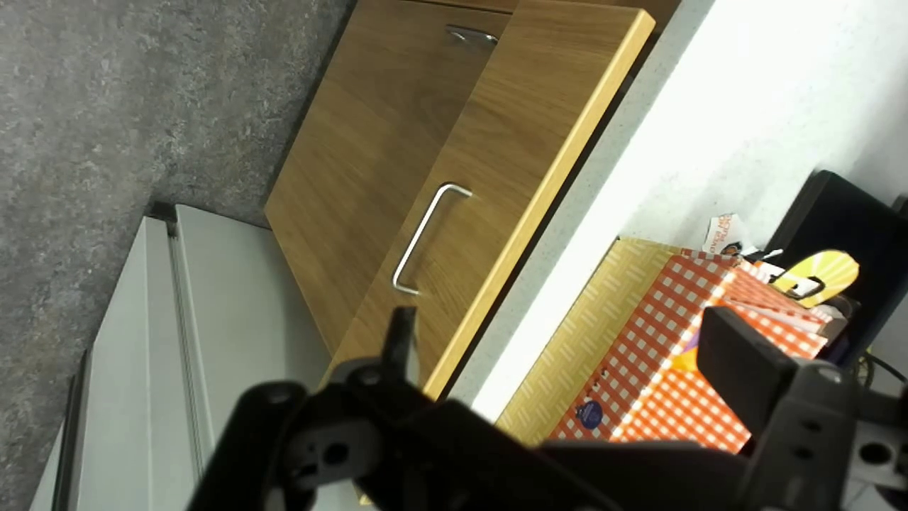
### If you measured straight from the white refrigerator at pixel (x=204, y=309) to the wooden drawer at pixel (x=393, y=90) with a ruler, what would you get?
42.1cm

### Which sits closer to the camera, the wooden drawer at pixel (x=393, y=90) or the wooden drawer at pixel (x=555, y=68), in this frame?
the wooden drawer at pixel (x=555, y=68)

